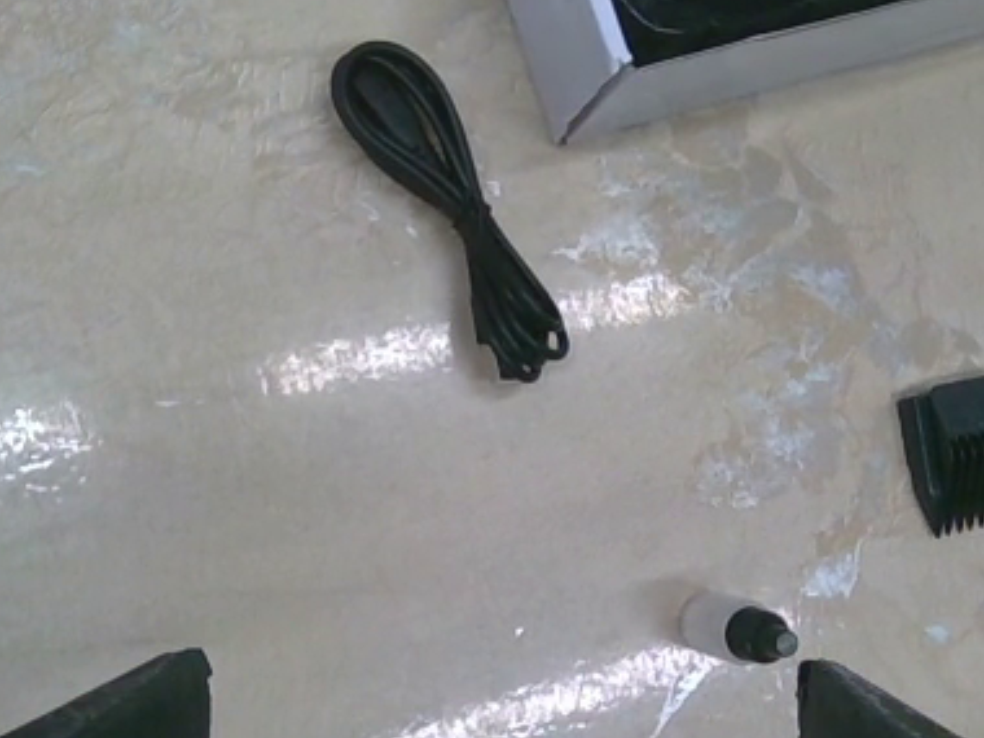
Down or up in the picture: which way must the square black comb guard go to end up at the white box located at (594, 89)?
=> up
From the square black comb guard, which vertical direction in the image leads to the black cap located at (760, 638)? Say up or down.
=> down
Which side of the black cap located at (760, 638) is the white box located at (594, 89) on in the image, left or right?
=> left
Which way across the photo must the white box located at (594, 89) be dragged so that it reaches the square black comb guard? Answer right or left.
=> right
